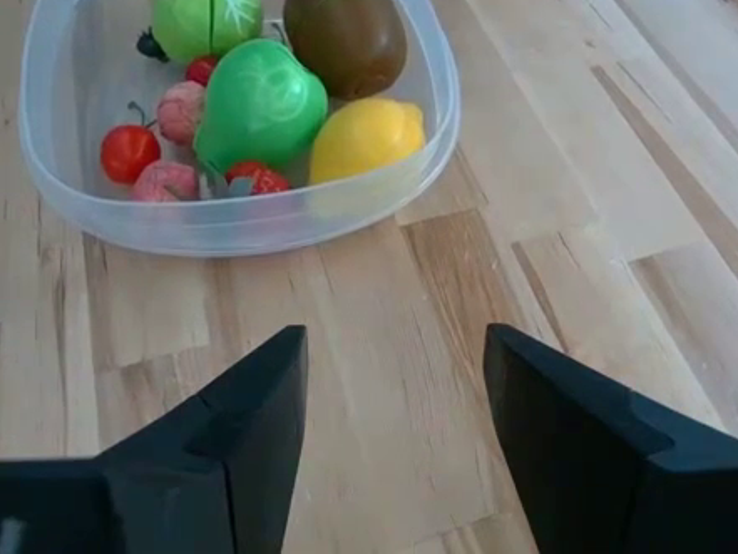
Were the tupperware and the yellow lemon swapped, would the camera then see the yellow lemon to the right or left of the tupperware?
left
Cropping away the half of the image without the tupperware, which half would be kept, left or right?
left
